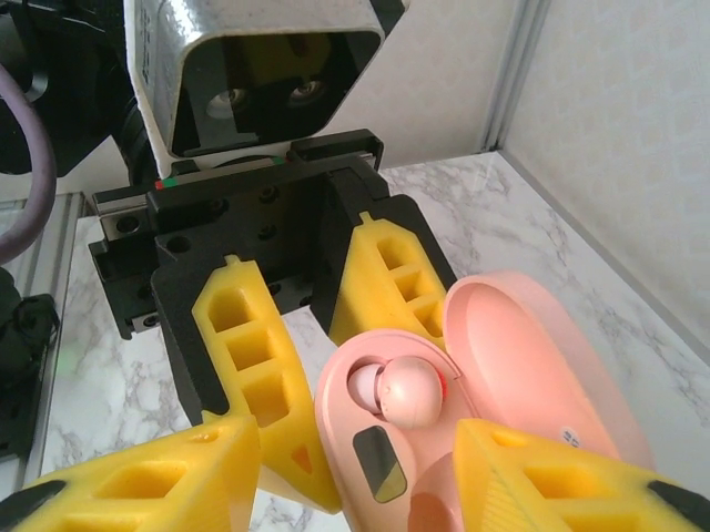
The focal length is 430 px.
<question>Depth estimate for the earbud seen at column 411, row 390, please.
(A) 40 cm
(B) 10 cm
(C) 20 cm</question>
<answer>B</answer>
<question>Depth estimate for the case seen at column 376, row 454, please.
(A) 10 cm
(B) 4 cm
(C) 6 cm</question>
<answer>A</answer>
<question>Depth estimate for the point at column 569, row 51, please.
(A) 45 cm
(B) 64 cm</question>
<answer>B</answer>
<question>Depth estimate for the point at column 322, row 344, please.
(A) 100 cm
(B) 396 cm
(C) 50 cm
(D) 199 cm</question>
<answer>C</answer>
<question>Depth estimate for the point at column 240, row 248, please.
(A) 12 cm
(B) 7 cm</question>
<answer>A</answer>
